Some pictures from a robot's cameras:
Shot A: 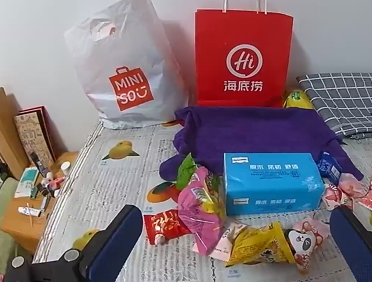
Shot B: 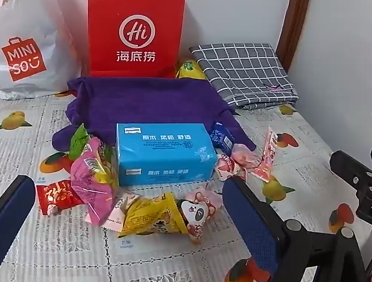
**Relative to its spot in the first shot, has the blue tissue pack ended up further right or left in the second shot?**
left

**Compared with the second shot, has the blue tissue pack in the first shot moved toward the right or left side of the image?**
right

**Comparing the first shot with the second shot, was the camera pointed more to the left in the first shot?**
yes

